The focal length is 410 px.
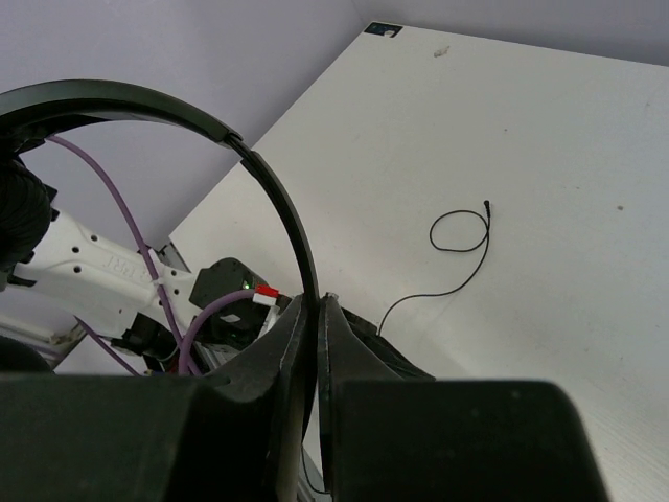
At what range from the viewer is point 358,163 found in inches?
29.39

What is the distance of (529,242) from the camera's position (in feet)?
1.701

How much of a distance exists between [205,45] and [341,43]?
1.105 ft

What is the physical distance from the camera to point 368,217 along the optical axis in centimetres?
67.2

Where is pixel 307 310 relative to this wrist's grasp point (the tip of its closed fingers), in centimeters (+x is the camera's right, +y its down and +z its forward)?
(-0.2, 0.1, -1.7)

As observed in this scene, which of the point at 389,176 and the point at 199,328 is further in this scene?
the point at 389,176

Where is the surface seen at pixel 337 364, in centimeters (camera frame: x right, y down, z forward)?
(0.0, 2.1, 8.2)

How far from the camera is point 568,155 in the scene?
551 millimetres

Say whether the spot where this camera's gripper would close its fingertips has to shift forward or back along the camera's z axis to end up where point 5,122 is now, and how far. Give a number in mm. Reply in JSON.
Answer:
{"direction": "back", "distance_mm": 30}

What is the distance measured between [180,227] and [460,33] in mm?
717

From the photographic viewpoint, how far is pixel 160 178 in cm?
89.7

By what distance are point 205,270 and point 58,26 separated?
0.582m

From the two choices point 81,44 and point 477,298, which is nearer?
point 477,298

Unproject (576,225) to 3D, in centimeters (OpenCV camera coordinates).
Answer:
(29.7, -3.9, 49.9)

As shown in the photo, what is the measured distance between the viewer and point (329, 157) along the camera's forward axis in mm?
796

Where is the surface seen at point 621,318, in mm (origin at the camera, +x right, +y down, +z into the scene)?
(303, 65, 429)

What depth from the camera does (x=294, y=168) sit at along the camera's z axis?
831mm

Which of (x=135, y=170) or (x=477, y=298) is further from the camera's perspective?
(x=135, y=170)

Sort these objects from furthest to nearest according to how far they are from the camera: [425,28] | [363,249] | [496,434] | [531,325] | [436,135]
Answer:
[425,28] > [436,135] > [363,249] > [531,325] > [496,434]

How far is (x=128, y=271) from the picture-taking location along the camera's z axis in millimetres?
420

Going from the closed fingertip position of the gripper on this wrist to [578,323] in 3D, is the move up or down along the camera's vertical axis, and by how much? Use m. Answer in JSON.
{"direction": "down", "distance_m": 0.056}

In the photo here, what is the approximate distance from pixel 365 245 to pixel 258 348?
1.817 feet

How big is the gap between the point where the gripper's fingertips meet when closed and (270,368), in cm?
6.7

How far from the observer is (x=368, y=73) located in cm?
87.1

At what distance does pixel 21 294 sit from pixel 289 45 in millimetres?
775

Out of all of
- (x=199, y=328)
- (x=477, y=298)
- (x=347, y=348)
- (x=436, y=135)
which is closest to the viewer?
(x=347, y=348)

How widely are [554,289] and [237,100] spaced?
2.469ft
